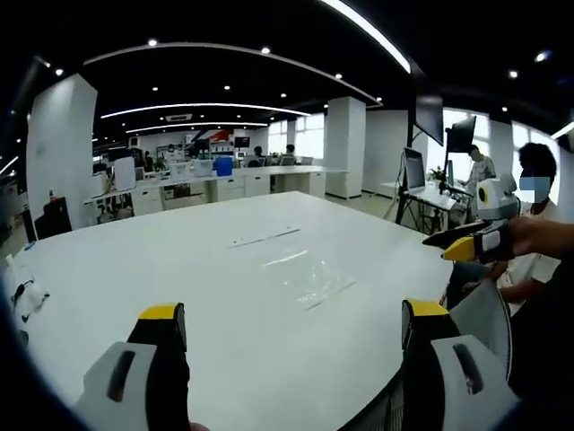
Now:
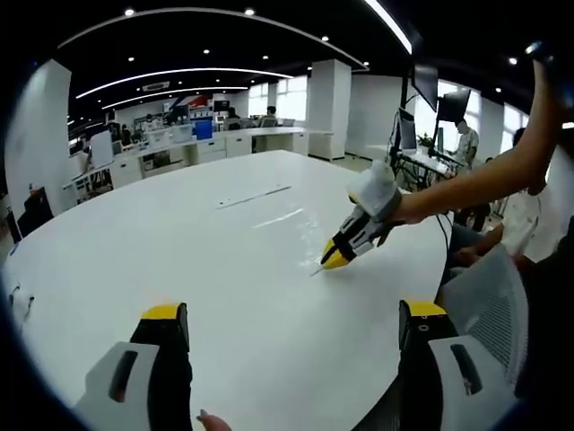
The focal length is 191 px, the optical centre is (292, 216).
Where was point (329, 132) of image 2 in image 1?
[345, 170]
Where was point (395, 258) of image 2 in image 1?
[391, 296]
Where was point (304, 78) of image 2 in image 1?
[321, 116]
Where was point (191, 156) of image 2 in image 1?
[211, 191]
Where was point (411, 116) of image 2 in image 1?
[418, 153]
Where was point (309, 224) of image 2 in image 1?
[314, 265]
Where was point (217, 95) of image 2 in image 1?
[238, 131]
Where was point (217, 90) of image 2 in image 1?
[238, 125]
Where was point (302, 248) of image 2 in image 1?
[304, 286]
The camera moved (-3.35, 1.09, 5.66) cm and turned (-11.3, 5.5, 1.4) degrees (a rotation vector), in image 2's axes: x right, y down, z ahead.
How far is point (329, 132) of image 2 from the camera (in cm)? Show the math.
Match in image 1: (345, 170)
Lens distortion: too large to triangulate
Depth by eye ~ 414.2 cm
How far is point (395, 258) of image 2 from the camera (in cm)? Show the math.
Match in image 1: (391, 296)
Lens distortion: too large to triangulate
Depth by eye ~ 38.4 cm
